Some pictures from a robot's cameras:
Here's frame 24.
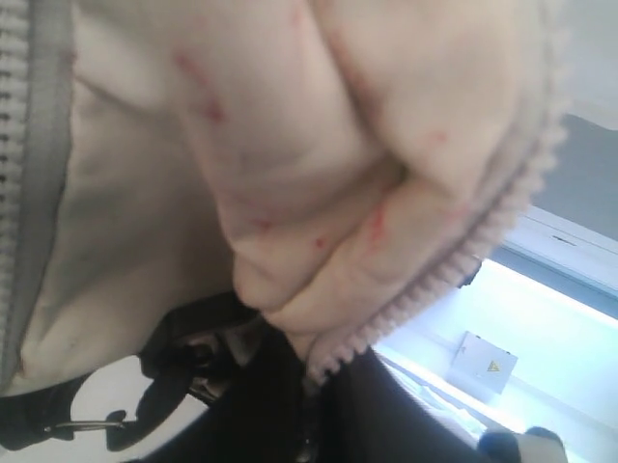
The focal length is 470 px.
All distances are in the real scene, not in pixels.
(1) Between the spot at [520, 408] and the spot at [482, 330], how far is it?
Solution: Around 0.62 m
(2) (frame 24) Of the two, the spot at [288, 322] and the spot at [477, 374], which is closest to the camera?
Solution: The spot at [288, 322]
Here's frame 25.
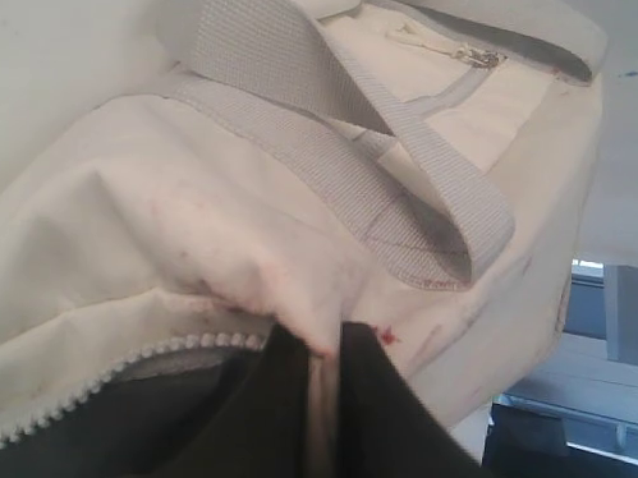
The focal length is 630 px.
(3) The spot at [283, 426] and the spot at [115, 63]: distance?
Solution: Around 0.20 m
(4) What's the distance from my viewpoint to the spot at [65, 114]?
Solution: Around 0.22 m
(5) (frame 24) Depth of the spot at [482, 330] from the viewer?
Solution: Around 3.72 m
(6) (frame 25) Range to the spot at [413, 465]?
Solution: Around 0.07 m
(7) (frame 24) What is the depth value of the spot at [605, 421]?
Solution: Around 3.50 m
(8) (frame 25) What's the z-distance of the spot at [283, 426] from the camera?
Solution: Around 0.08 m
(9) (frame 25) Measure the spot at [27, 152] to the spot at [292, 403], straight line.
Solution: Around 0.16 m
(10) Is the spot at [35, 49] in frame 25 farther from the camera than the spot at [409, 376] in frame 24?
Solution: No
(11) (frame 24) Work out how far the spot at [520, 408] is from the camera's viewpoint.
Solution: Around 3.61 m
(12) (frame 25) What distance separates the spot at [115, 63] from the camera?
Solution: Around 0.24 m
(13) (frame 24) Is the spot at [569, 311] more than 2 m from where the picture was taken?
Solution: Yes
